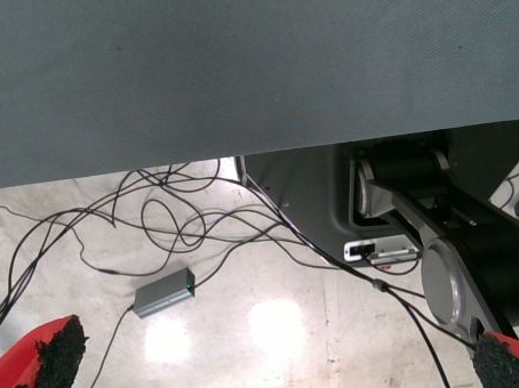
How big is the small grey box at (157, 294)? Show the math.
True span ≈ 21.1 cm
Edges: (134, 305), (195, 279)
Apparent span = √((195 − 134)² + (305 − 279)²) = 66 px
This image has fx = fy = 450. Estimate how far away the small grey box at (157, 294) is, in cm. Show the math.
Distance from the camera = focal length × true span / apparent span = 450 × 21.1 / 66 = 143.9 cm
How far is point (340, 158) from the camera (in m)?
0.875
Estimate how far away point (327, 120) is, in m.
0.223
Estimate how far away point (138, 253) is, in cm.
137.5
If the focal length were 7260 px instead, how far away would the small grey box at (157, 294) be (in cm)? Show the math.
Distance from the camera = focal length × true span / apparent span = 7260 × 21.1 / 66 = 2321.0 cm
